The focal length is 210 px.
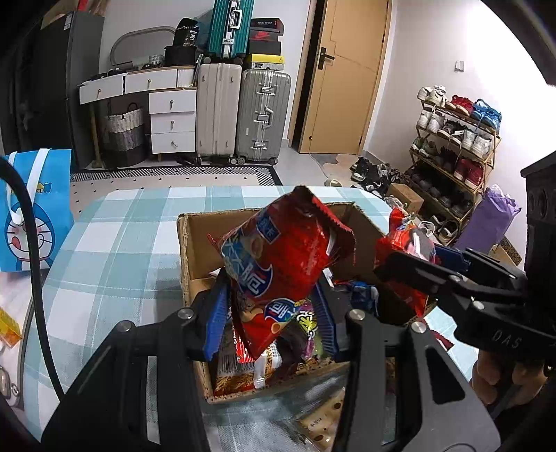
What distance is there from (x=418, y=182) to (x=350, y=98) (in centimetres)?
143.0

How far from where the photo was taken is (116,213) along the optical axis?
1.402 ft

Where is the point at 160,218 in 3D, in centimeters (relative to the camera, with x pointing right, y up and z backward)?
(-25.1, -0.1, -44.0)

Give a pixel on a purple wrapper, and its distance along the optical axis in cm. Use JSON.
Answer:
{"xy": [306, 323], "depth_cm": 18.9}

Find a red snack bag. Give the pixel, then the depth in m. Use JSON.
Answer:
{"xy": [278, 264], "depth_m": 0.103}

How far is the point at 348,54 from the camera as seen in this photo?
1975mm

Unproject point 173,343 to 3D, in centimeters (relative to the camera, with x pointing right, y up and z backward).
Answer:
(-3.4, -4.4, -6.0)

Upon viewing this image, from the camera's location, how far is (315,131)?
2579 millimetres

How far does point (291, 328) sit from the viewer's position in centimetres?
20.2

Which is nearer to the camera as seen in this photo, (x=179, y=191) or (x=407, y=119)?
(x=179, y=191)

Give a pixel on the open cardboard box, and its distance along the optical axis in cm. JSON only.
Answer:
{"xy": [195, 250], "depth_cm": 27.9}

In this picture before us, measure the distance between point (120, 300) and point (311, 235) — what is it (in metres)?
0.338

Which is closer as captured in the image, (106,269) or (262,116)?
(106,269)

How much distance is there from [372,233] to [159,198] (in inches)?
19.29

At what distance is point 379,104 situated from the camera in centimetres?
246.8

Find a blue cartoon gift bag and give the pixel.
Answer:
(38,211)

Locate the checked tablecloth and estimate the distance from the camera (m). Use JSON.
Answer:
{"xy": [115, 250], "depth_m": 0.340}

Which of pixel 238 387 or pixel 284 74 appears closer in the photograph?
pixel 238 387

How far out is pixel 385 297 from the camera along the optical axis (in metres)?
0.247

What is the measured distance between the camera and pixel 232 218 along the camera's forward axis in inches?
10.52

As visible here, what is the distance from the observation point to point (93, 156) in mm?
1892

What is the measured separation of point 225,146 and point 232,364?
2134 mm
